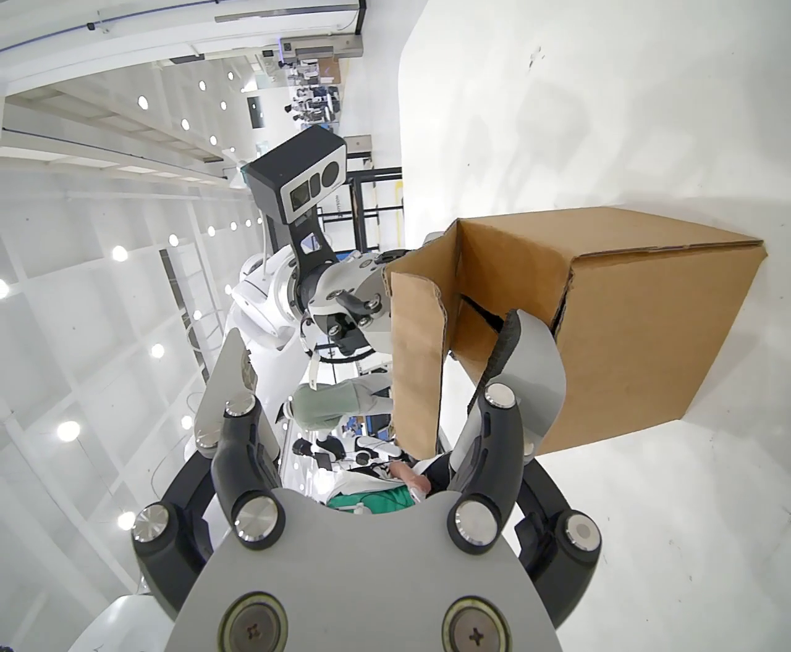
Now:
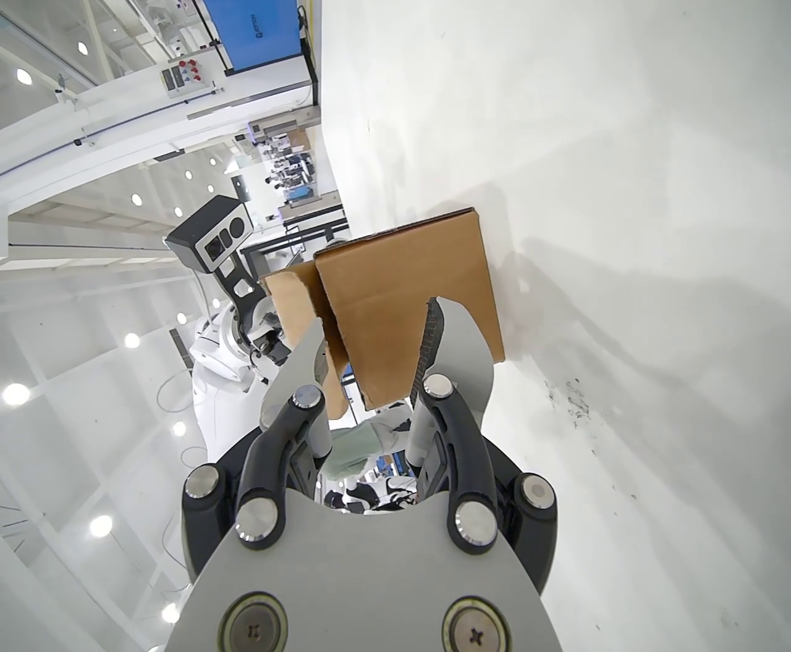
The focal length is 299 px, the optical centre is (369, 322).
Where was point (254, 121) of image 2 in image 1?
[287, 39]
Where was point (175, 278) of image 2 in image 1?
[172, 196]
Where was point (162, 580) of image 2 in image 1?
[122, 490]
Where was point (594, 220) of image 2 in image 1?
out of view
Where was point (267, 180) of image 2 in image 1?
[286, 108]
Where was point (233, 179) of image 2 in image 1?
[249, 99]
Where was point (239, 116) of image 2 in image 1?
[270, 29]
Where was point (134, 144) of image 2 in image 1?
[151, 38]
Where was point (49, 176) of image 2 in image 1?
[55, 59]
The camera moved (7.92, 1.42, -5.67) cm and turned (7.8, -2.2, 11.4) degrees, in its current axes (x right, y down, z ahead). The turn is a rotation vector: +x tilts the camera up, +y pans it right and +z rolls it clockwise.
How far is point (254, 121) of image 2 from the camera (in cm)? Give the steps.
Same point in image 1: (287, 39)
Lens distortion: too large to triangulate
Estimated depth ≈ 355.5 cm
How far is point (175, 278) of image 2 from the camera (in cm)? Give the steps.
Same point in image 1: (172, 196)
Lens distortion: small
Corrected for the turn = (172, 196) rotated by (-7.8, 2.2, -11.4) degrees = (179, 281)
Shift in x = 179 - 175 = 4 px, too small to triangulate
Estimated depth ≈ 546.3 cm
